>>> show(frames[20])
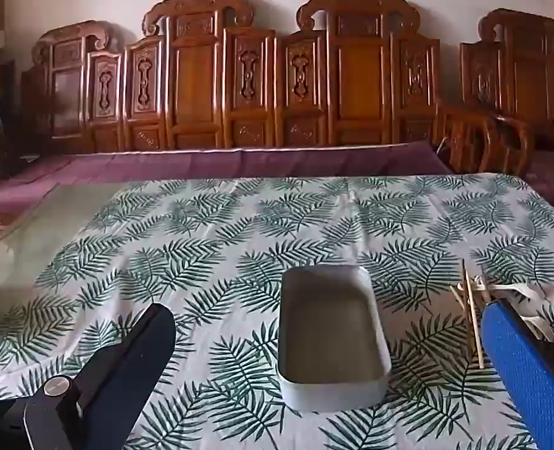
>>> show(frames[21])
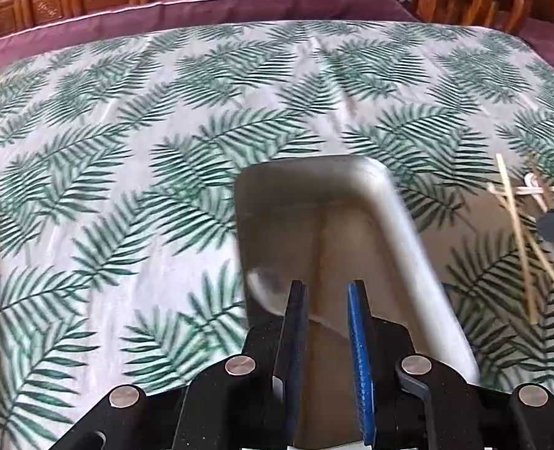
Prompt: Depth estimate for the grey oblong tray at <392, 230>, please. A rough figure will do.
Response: 1 foot.

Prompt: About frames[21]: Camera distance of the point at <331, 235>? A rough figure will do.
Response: 1 foot.

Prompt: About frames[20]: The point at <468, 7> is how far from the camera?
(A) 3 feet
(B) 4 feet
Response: (B) 4 feet

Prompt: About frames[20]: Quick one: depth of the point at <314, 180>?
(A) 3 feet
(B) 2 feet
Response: (A) 3 feet

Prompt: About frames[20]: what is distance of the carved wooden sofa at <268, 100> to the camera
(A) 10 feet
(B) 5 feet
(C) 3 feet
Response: (B) 5 feet

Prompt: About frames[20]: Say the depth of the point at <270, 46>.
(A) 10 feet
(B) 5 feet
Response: (B) 5 feet

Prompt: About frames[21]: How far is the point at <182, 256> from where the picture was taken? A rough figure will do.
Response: 1 foot.

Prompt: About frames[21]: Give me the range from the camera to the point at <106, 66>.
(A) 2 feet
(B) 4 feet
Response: (A) 2 feet

